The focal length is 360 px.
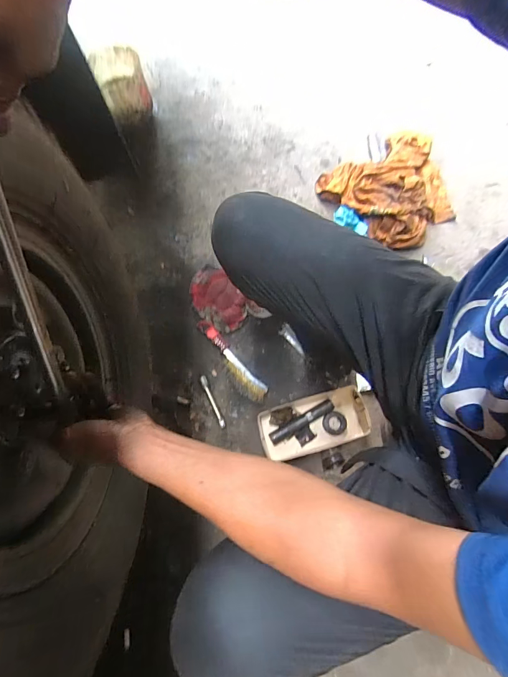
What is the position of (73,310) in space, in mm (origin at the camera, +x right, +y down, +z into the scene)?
(-277, -44, 554)

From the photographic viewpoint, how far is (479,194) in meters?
0.947

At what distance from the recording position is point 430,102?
3.712 ft

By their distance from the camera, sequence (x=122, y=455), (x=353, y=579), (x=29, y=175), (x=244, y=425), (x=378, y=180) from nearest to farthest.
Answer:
(x=353, y=579)
(x=122, y=455)
(x=29, y=175)
(x=244, y=425)
(x=378, y=180)

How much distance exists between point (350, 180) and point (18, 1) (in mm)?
882

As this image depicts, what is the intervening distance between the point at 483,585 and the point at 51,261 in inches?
22.11

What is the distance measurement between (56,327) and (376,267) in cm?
45.4

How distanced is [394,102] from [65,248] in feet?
3.717

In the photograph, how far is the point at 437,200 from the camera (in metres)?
0.930

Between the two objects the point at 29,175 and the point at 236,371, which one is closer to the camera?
the point at 29,175

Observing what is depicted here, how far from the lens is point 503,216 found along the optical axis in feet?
3.034

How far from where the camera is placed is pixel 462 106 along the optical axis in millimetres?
1118

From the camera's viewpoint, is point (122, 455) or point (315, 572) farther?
point (122, 455)

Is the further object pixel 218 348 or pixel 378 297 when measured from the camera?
pixel 218 348

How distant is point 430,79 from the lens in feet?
3.596

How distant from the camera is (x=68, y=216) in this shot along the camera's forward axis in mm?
507

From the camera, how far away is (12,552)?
0.361 m

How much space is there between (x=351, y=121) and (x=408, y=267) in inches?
36.12

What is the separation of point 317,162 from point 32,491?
0.986m

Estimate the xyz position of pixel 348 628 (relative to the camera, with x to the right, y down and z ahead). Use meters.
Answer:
(0.079, 0.244, 0.303)

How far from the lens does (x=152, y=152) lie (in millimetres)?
1041

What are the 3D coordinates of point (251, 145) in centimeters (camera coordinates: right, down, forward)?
(-0.8, -55.4, 103.5)

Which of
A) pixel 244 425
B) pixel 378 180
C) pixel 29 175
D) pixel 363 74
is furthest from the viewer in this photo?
pixel 363 74
